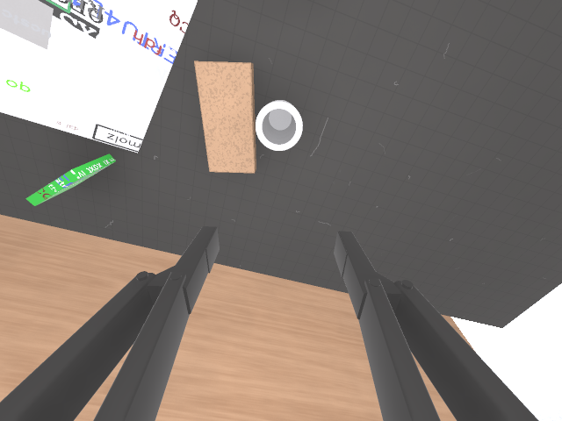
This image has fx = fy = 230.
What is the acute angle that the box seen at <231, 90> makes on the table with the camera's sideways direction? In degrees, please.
89 degrees

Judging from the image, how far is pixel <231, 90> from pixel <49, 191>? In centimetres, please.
16.1 centimetres

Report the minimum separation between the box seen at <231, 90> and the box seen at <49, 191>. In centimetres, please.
8.8 centimetres

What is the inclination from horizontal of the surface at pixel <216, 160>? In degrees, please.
0 degrees

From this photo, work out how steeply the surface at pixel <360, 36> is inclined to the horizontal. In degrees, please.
0 degrees

